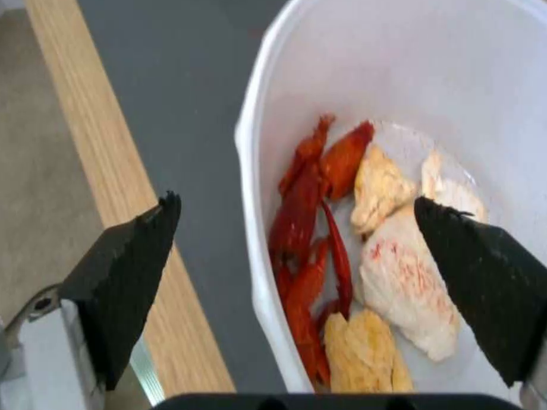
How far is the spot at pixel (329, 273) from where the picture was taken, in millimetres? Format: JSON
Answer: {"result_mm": 191}
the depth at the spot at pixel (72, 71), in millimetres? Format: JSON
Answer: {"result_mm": 222}
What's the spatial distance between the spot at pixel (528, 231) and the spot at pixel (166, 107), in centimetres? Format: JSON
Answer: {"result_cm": 26.4}
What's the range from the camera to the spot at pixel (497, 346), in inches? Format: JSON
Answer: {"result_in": 3.3}
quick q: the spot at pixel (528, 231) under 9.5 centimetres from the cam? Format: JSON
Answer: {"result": false}
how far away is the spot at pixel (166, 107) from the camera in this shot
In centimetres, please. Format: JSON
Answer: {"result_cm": 22.7}
